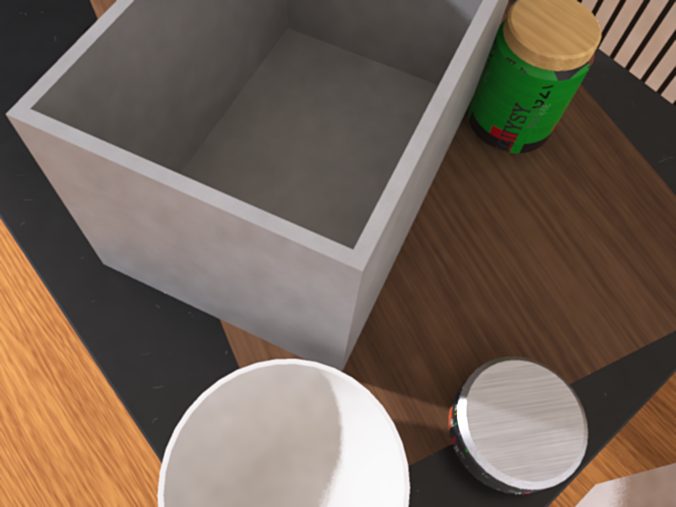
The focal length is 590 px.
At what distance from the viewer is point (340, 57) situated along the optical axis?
563mm

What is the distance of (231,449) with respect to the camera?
1.260ft

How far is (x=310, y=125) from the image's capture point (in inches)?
20.55

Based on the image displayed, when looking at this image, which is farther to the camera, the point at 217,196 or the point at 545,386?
the point at 545,386

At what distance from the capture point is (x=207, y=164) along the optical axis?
0.496m

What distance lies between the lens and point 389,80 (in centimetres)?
55.2

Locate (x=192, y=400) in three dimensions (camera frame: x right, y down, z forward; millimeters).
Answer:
(-101, 102, 408)

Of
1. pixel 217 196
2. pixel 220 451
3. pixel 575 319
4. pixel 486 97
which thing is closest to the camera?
pixel 217 196

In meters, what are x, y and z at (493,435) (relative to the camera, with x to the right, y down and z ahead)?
(0.098, 0.115, 0.373)

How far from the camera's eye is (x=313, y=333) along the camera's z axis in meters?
0.372

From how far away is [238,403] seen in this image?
381 millimetres

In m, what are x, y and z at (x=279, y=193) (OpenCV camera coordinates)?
(-0.049, -0.050, 0.487)

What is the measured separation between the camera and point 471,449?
1.217 ft

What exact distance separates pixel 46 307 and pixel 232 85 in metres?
0.937

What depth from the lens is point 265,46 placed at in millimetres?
546

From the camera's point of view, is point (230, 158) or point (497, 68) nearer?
point (497, 68)

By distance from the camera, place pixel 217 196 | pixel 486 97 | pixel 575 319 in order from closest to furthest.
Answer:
1. pixel 217 196
2. pixel 575 319
3. pixel 486 97

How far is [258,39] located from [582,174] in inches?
12.22

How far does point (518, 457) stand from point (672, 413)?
104.7 cm

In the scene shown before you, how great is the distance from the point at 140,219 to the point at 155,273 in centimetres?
8.2

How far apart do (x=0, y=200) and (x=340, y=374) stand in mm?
315

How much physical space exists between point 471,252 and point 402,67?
0.197m

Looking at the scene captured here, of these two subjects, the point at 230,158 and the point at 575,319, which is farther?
the point at 230,158
